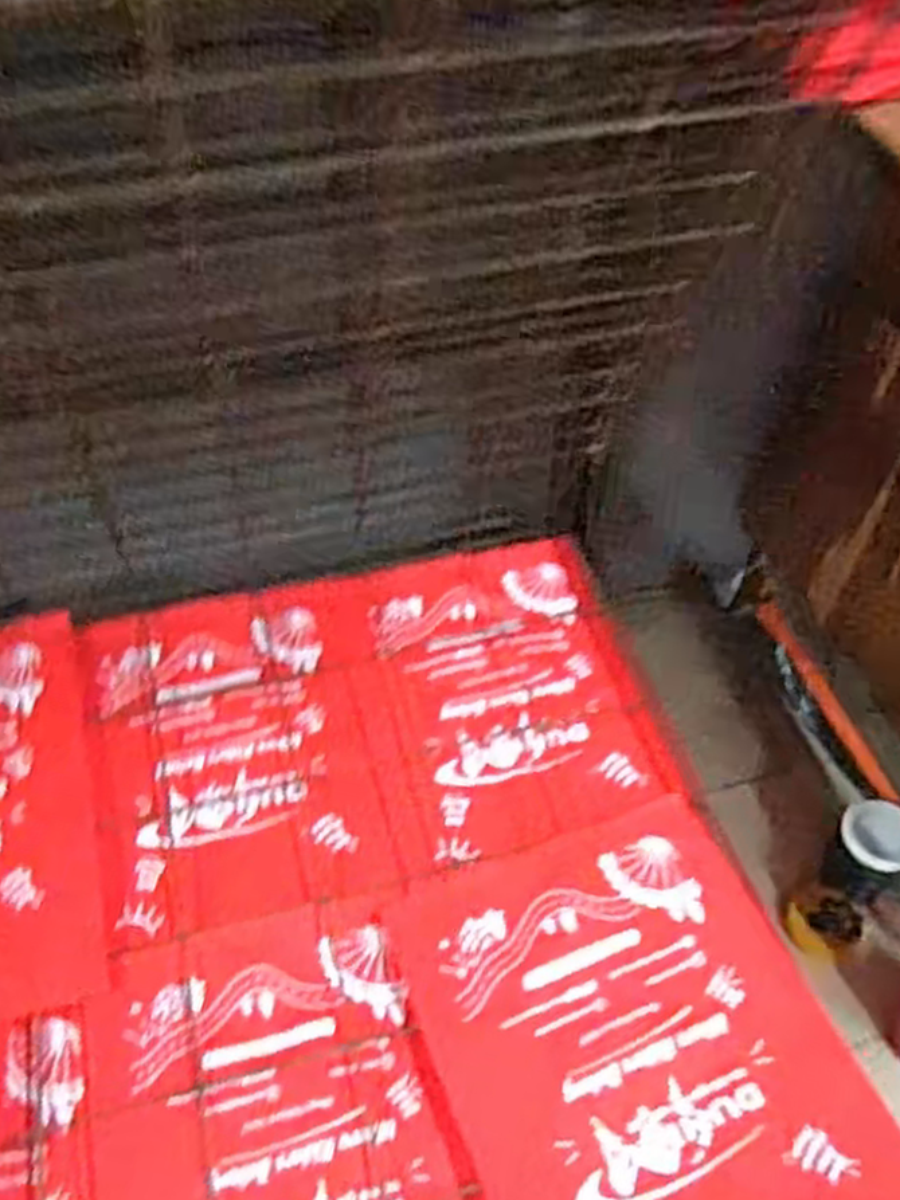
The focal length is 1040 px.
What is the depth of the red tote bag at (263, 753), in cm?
86.8
